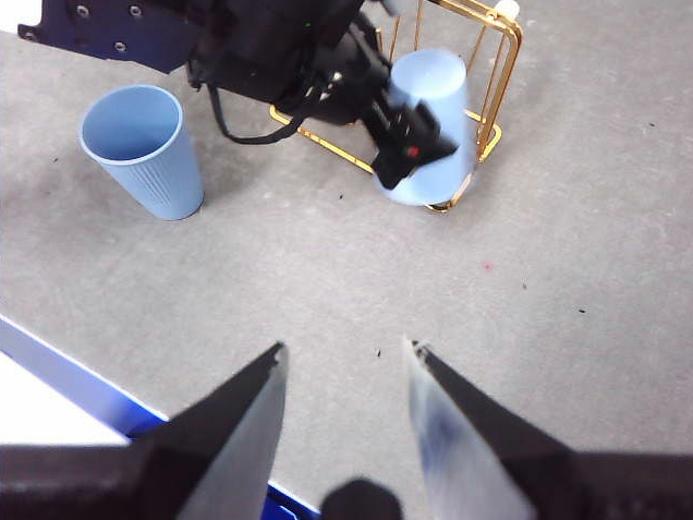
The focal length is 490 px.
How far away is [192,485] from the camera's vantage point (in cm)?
6.9

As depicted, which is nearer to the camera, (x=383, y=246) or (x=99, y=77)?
(x=383, y=246)

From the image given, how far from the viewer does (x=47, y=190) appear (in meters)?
0.497

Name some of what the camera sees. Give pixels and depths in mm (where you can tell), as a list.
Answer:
- standing cup (144, 152)
- held cup (451, 116): 348 mm

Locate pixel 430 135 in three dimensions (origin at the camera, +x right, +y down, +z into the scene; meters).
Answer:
(0.057, -0.083, 0.329)

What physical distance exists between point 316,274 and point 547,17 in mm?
441

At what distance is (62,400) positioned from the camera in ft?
1.354

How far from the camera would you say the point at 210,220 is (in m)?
0.483

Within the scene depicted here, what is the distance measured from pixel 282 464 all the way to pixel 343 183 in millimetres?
269

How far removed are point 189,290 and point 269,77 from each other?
0.737 ft

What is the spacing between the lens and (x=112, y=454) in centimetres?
5.7

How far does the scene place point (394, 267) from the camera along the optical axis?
18.12 inches

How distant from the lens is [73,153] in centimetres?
51.8

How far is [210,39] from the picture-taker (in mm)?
282

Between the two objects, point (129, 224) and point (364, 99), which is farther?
point (129, 224)

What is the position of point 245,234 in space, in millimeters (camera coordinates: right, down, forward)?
(-97, -24, 476)

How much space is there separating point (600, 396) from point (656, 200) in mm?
215

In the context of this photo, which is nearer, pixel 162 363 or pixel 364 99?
pixel 364 99
